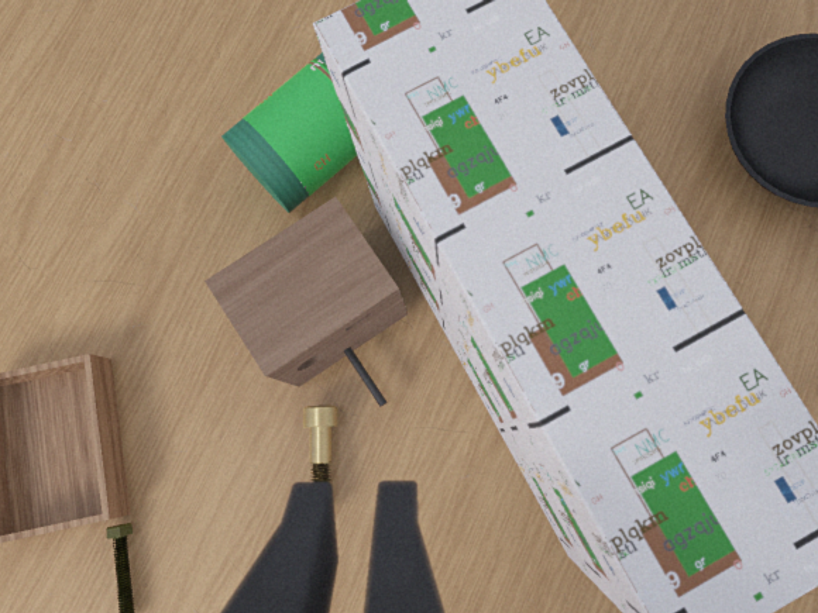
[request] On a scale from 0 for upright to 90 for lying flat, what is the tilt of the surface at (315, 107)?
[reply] 76 degrees.
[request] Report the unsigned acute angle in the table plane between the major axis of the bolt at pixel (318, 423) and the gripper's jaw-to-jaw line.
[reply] 89 degrees.
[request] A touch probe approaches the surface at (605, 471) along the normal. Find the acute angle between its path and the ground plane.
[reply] 90 degrees.
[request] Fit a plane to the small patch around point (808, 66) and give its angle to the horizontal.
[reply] 39 degrees.
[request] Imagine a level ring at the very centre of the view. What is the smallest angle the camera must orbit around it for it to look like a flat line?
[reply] 77 degrees.
